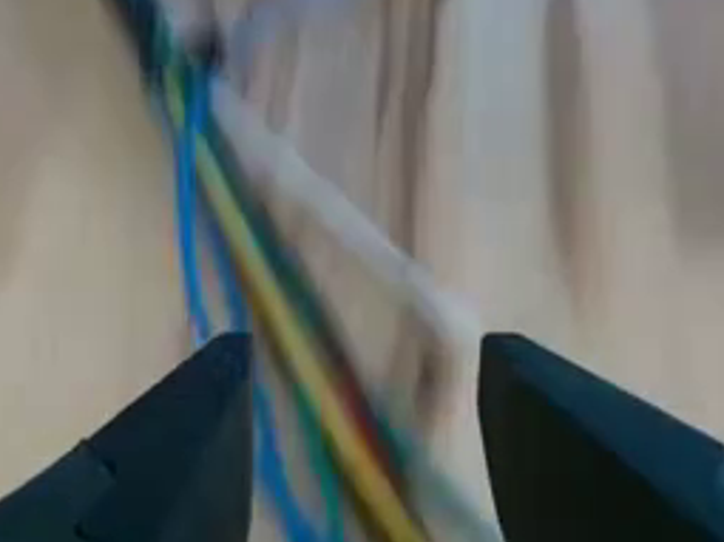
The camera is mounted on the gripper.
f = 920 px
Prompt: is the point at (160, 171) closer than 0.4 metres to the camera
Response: Yes.

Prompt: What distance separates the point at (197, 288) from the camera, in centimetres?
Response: Close to 19 centimetres.

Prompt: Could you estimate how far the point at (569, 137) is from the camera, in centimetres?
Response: 22 centimetres.

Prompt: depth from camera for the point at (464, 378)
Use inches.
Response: Maybe 4 inches.

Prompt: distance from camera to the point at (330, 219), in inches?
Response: Estimated at 8 inches.

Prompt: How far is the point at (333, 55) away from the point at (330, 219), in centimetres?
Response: Around 5 centimetres, point to point.

